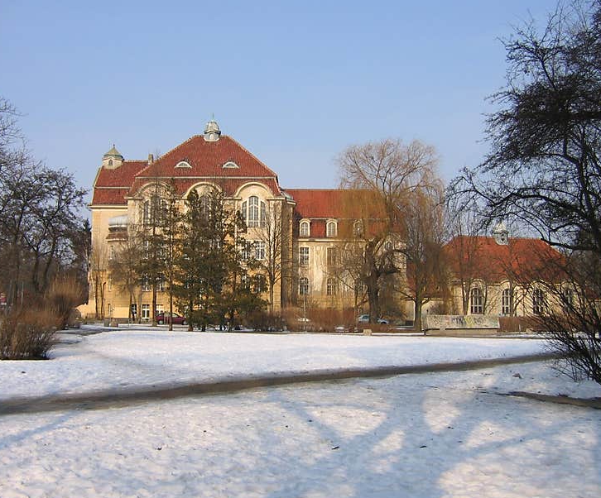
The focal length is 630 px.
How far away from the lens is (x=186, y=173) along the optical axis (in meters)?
62.8

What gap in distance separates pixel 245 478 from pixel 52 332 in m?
13.3

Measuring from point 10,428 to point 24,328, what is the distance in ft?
30.3

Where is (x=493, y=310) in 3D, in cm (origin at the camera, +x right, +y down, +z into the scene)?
(1942, 621, 6395)

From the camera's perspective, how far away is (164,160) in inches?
2548

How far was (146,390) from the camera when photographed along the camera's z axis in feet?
39.9

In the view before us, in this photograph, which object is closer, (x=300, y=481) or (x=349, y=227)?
(x=300, y=481)

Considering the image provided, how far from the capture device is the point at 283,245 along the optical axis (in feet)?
174

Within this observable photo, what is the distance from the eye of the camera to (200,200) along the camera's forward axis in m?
40.9

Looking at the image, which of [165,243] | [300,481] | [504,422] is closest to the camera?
[300,481]

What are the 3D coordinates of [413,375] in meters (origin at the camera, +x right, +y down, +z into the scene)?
(2.77, 3.10, 15.50)

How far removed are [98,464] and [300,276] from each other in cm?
6099

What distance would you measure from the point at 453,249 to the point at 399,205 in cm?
890

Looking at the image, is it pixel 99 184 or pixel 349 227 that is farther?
pixel 99 184

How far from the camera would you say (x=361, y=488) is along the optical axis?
610cm

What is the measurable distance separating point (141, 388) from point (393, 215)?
36.2 m

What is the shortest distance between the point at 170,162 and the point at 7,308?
4650cm

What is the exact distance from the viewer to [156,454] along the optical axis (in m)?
7.10

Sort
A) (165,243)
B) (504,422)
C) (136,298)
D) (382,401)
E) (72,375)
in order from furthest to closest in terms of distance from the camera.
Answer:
(136,298) → (165,243) → (72,375) → (382,401) → (504,422)

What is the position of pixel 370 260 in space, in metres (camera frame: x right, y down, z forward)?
(5.01, 0.87, 45.58)

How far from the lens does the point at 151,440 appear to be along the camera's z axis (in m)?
7.69

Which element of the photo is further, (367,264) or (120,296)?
(120,296)

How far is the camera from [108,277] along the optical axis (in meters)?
58.2
